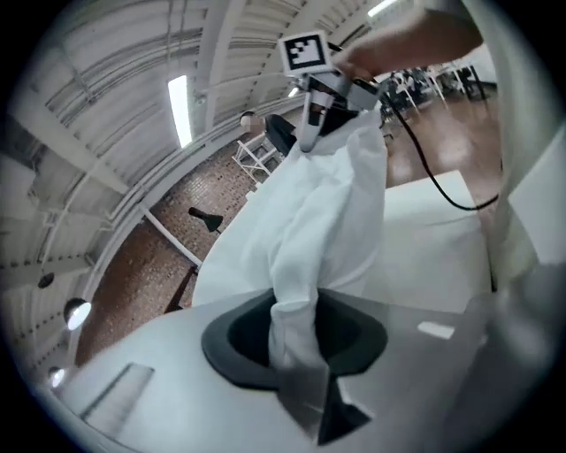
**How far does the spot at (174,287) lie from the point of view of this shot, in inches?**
80 inches.

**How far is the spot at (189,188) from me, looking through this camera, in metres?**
2.36 metres.

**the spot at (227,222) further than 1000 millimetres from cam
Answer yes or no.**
Yes.

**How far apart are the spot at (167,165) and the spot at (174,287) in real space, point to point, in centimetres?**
233 centimetres.

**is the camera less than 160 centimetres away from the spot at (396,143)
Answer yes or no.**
No.

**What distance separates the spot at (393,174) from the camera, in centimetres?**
159 centimetres.

